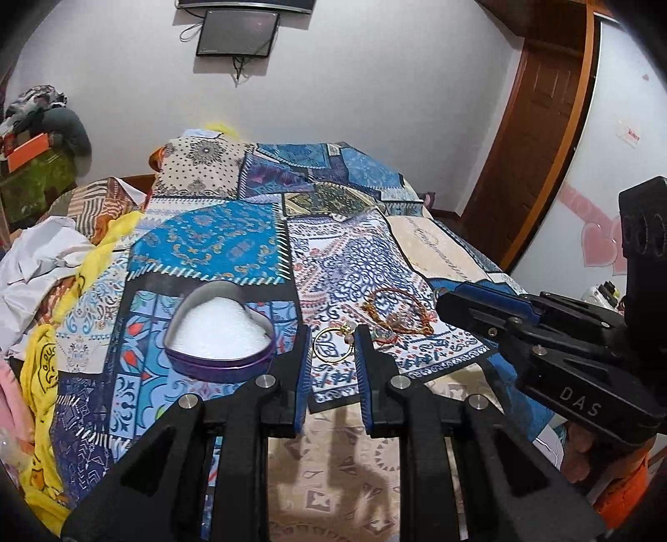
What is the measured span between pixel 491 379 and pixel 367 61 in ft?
5.519

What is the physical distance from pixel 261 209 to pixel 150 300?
299 mm

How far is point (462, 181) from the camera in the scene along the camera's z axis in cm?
205.0

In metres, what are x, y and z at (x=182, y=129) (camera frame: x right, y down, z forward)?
(-0.870, -0.797, 1.123)

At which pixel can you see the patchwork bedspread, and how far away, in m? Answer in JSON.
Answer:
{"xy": [259, 246], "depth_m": 0.342}

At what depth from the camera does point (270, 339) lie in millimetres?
211

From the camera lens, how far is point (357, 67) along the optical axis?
119.1cm

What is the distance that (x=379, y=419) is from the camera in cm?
6.7

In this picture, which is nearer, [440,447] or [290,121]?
[440,447]

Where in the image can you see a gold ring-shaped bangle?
(331, 343)

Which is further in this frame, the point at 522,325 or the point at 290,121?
the point at 290,121

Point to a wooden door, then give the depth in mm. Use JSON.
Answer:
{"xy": [530, 138], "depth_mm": 1343}

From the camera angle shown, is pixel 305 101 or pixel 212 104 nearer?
pixel 212 104

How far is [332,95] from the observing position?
1.286 m

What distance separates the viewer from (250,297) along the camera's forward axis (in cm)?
28.4

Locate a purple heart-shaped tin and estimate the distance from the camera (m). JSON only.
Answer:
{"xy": [220, 329], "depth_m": 0.214}

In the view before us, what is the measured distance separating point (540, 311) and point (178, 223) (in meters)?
0.421

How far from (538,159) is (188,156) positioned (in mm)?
2068

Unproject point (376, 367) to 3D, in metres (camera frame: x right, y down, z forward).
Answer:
(0.016, 0.037, 0.091)

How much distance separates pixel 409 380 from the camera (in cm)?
8.0

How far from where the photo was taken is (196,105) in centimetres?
106.2
